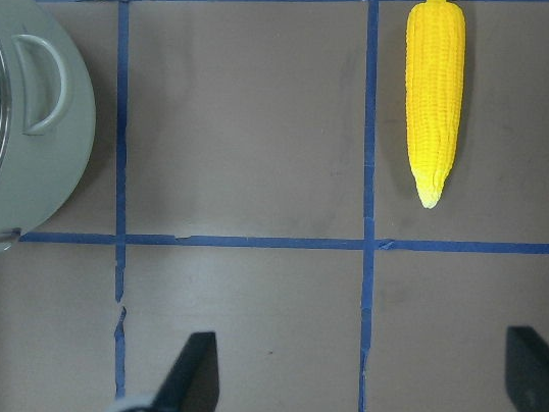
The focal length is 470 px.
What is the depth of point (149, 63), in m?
0.456
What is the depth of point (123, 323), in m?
0.468
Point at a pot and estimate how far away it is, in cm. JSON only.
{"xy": [43, 87], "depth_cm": 35.3}
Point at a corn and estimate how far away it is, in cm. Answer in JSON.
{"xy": [436, 20], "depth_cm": 40.3}
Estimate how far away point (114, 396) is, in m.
0.471
